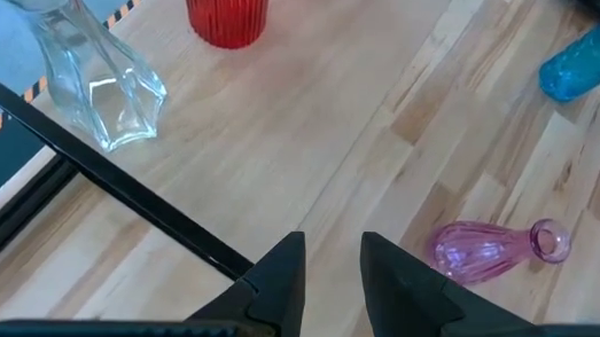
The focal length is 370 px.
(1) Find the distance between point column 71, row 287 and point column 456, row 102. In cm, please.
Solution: About 48.3 centimetres, straight-line.
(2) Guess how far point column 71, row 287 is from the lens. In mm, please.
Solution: Around 351 millimetres.
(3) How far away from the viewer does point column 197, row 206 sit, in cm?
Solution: 24.8 centimetres from the camera.
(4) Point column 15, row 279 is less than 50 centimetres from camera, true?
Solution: yes
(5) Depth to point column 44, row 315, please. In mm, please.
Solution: It's 340 millimetres away.
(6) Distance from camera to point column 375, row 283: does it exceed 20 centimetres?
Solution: no
